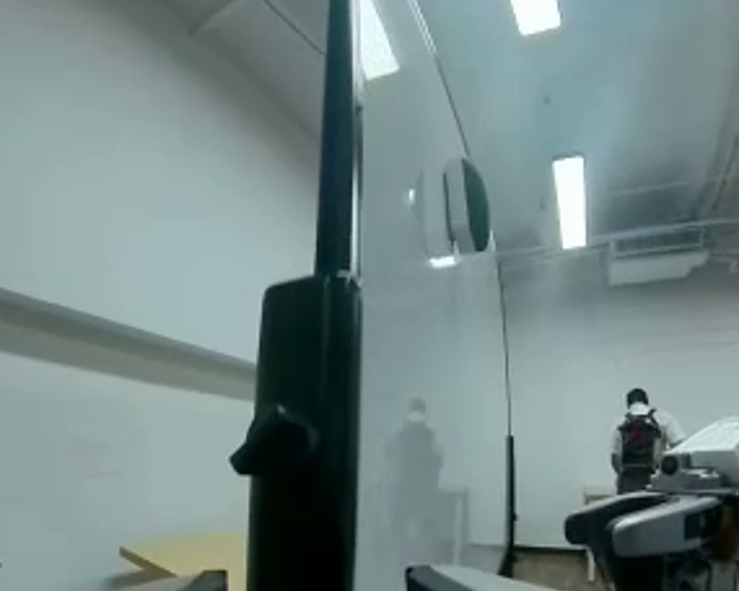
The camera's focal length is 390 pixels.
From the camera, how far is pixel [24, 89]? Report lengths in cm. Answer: About 103.4 centimeters
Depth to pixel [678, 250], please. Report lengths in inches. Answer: About 136.0 inches
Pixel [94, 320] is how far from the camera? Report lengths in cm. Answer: About 116.0 centimeters
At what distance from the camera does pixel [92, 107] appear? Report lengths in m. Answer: About 1.276 meters
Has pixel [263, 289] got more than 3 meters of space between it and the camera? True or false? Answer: False
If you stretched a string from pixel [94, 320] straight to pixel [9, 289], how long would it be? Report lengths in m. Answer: About 0.308 meters
